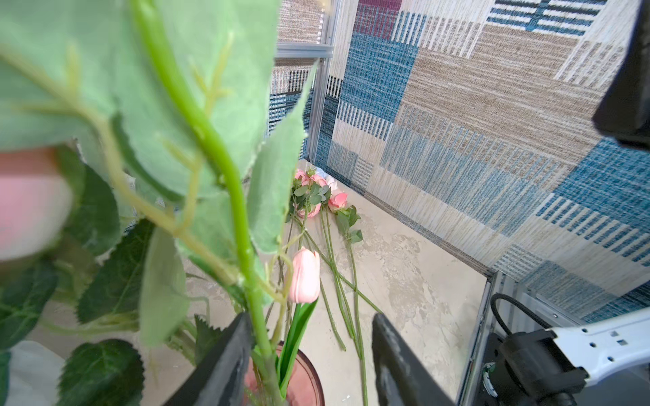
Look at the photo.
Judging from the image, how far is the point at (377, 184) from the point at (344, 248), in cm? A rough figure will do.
~31 cm

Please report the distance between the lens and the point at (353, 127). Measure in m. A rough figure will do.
~0.80 m

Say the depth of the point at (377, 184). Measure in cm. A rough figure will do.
~82 cm

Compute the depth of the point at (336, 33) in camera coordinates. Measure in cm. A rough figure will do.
~72 cm

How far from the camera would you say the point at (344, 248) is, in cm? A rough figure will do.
~62 cm

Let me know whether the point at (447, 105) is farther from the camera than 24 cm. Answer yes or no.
Yes

